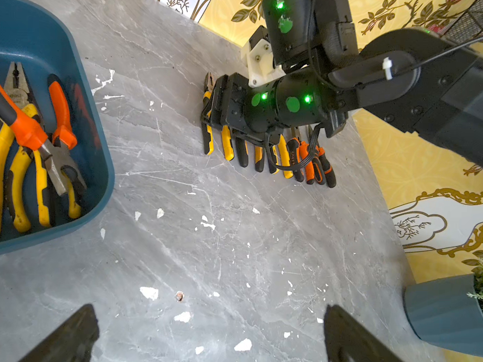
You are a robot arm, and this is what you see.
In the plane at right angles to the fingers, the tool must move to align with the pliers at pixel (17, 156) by one hundred ninety-one millimetres left and seven millimetres up.
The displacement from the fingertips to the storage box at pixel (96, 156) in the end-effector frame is one hundred sixteen millimetres left, four millimetres up and one hundred sixty-seven millimetres forward.
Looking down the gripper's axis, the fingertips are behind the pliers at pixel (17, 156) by one hundred fifty-eight millimetres.
